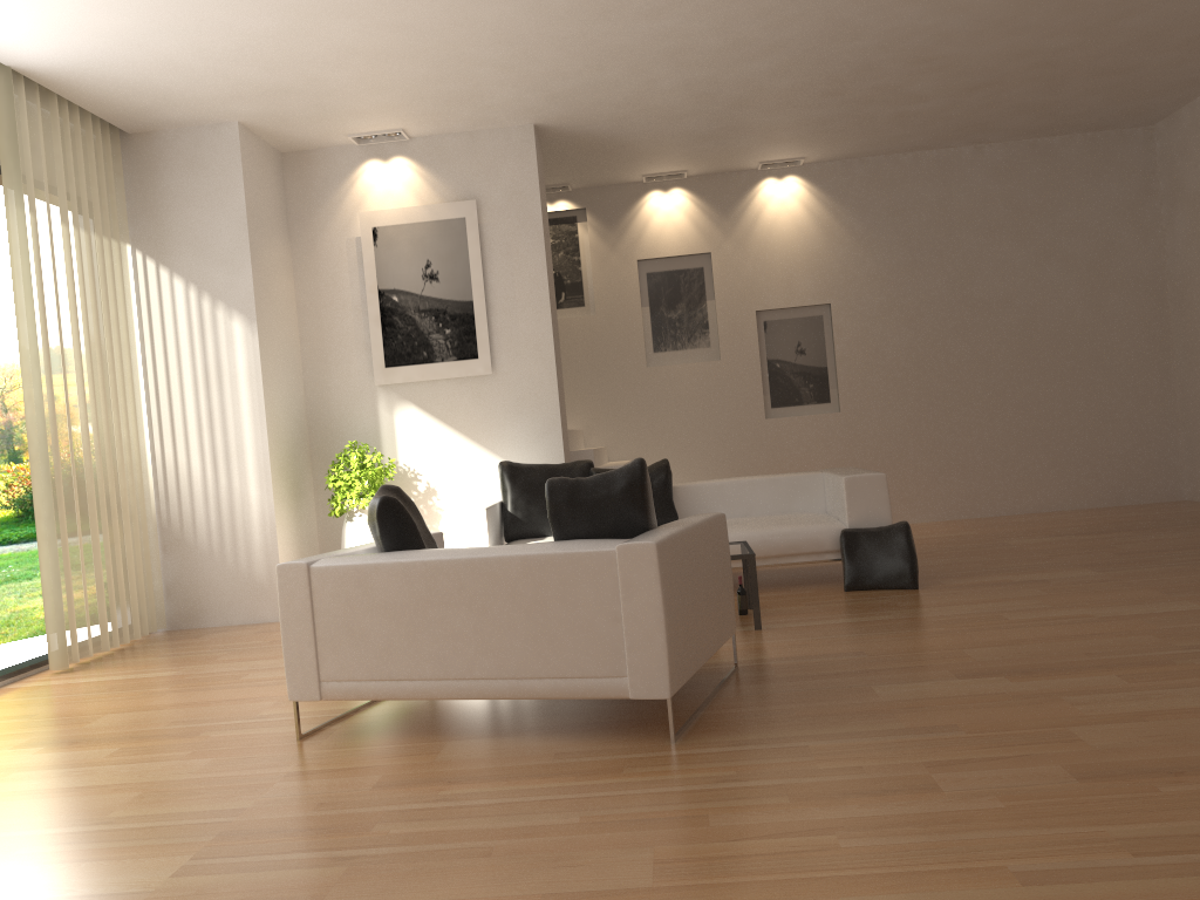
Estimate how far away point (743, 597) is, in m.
6.278
